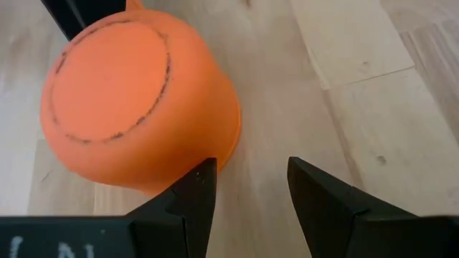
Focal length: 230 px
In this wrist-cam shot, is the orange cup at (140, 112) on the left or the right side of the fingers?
Left
